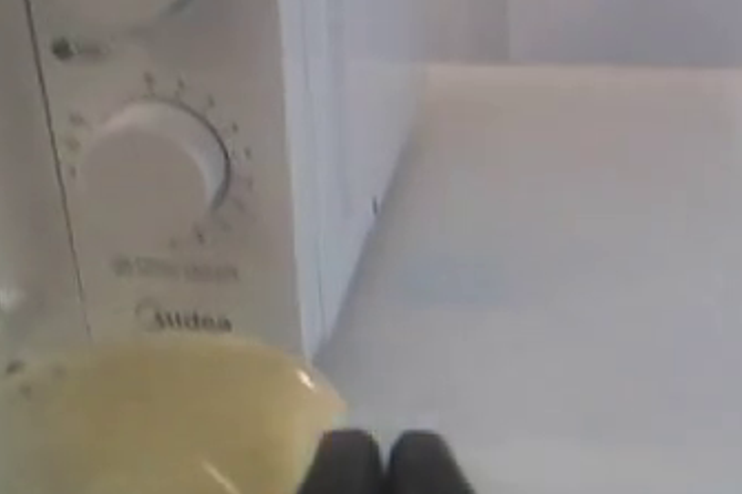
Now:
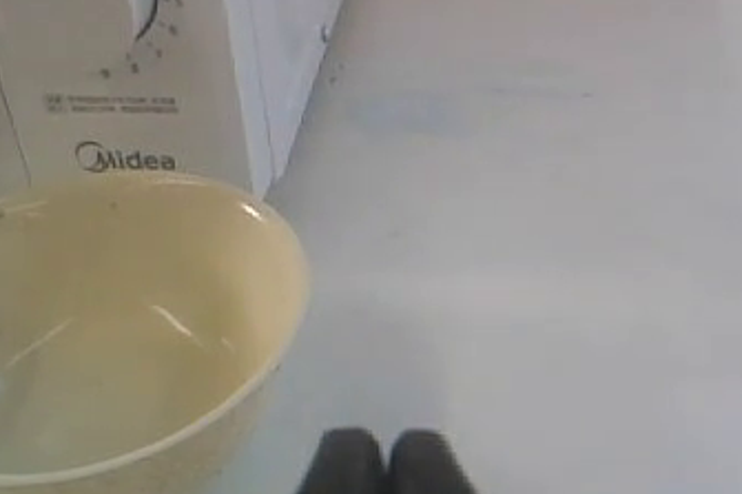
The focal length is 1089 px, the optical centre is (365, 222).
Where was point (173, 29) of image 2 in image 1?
[242, 206]
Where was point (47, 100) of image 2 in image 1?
[116, 264]
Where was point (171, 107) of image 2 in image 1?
[233, 275]
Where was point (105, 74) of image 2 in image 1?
[173, 243]
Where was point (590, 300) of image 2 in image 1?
[623, 486]
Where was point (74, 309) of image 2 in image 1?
[124, 464]
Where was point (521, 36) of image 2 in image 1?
[562, 215]
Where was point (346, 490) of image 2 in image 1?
on the gripper
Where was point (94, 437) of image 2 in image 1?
out of view
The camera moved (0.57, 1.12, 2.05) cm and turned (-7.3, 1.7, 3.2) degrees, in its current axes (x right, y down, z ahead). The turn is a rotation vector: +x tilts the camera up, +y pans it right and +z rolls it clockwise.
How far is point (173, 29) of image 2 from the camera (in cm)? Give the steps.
In image 1: (242, 206)
Lens distortion: small
Without the rotation = (242, 206) rotated by (7.3, -1.7, -3.2) degrees = (203, 74)
Disparity in y = 74 - 29 = 45 px
Pixels from centre = 74 - 222 = -148 px
Depth = (focal length * move down - pixels from centre * move ahead) / disparity = (1089 * 1.12 - (-148) * 2.05) / 45 = (1219.68 - (-303.4)) / 45 = 1523.08 / 45 = 33.8 cm
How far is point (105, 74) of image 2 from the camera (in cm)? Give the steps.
In image 1: (173, 243)
Lens distortion: small
Without the rotation = (173, 243) rotated by (7.3, -1.7, -3.2) degrees = (136, 115)
Disparity in y = 115 - 74 = 41 px
Pixels from centre = 115 - 222 = -107 px
Depth = (focal length * move down - pixels from centre * move ahead) / disparity = (1089 * 1.12 - (-107) * 2.05) / 41 = (1219.68 - (-219.35)) / 41 = 1439.03 / 41 = 35.1 cm
